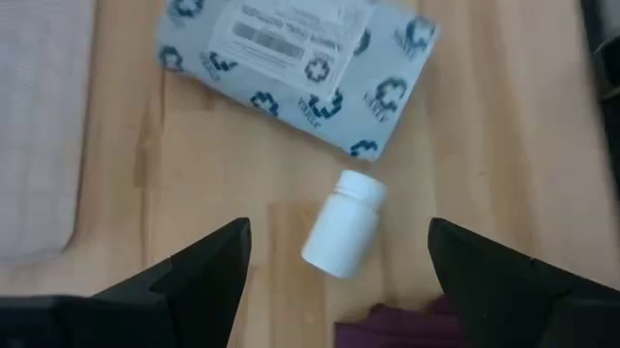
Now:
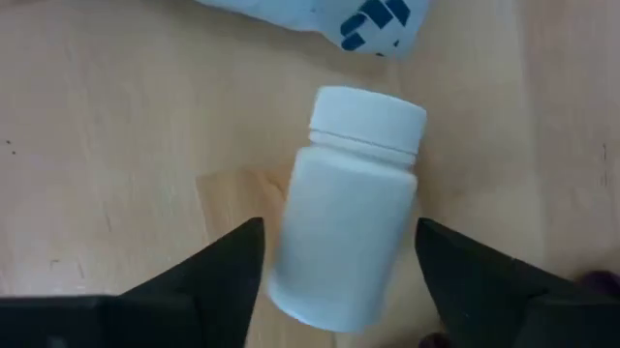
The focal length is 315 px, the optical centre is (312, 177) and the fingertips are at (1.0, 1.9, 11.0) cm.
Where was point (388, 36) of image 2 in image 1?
[369, 153]
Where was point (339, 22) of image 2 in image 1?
[350, 145]
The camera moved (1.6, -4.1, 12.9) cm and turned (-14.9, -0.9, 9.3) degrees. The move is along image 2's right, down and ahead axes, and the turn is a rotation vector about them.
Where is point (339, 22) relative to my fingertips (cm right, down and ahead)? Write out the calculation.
In image 1: (350, 145)
Lens distortion: small, but the shift is too small to rely on once the turn is undone
Depth by eye: about 10.5 cm
Right of the camera = (x - centre x) * depth / focal length = (339 - 312) * 10.5 / 315 = 0.9 cm
Down from the camera = (y - centre y) * depth / focal length = (22 - 177) * 10.5 / 315 = -5.2 cm
Offset = (right, down, depth) - fingertips = (0.9, -5.2, 10.5) - (1.0, 1.9, 11.0) = (-0.1, -7.1, -0.5) cm
If I closed now, would that point be between the fingertips? no
